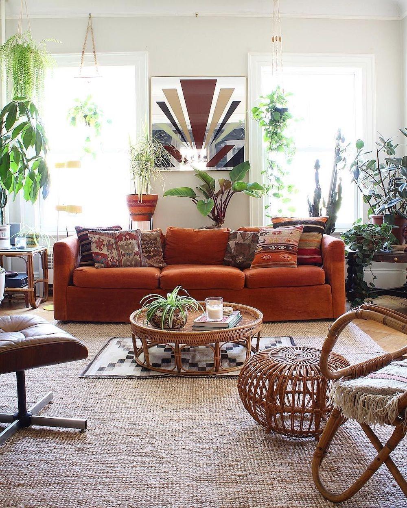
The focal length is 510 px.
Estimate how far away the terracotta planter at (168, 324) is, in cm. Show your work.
Edge pixels: (149, 320), (187, 318)
Actual span ≈ 22.2 cm
Apparent span = √((187 - 149)² + (320 - 318)²) = 38 px
Distance = focal length × actual span / apparent span = 510 × 22.2 / 38 = 297.9 cm
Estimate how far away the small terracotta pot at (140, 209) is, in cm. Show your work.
Edge pixels: (126, 200), (157, 200)
Actual span ≈ 31.8 cm
Apparent span = 157 - 126 = 31 px
Distance = focal length × actual span / apparent span = 510 × 31.8 / 31 = 523.2 cm
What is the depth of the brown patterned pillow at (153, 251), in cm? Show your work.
Edge pixels: (150, 230), (155, 267)
Actual span ≈ 34.1 cm
Apparent span = √((155 - 150)² + (267 - 230)²) = 37 px
Distance = focal length × actual span / apparent span = 510 × 34.1 / 37 = 470.0 cm
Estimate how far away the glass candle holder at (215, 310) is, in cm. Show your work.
Edge pixels: (214, 296), (214, 321)
Actual span ≈ 14.6 cm
Apparent span = 321 - 296 = 25 px
Distance = focal length × actual span / apparent span = 510 × 14.6 / 25 = 297.8 cm
